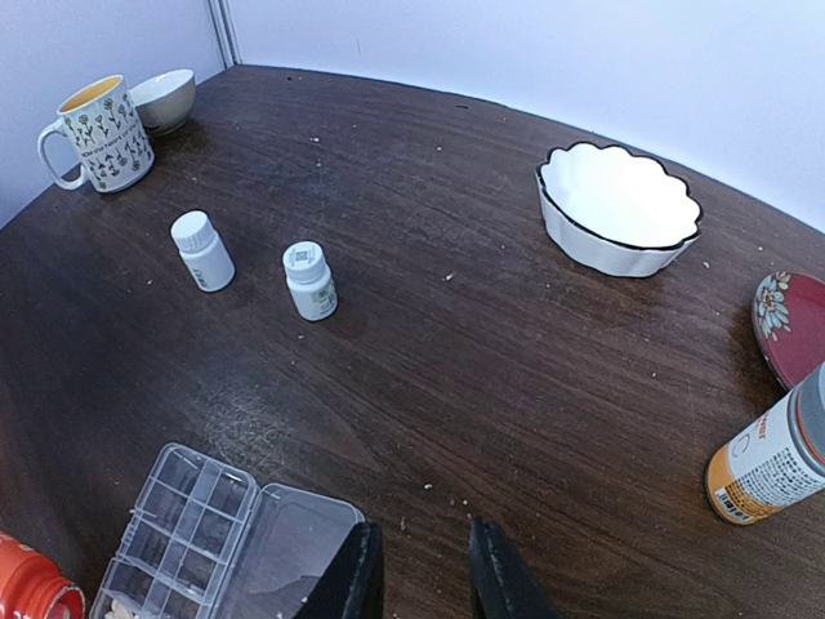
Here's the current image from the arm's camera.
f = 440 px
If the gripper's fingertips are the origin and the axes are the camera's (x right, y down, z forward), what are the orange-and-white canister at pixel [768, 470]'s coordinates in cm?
[16.7, 2.4, 6.1]
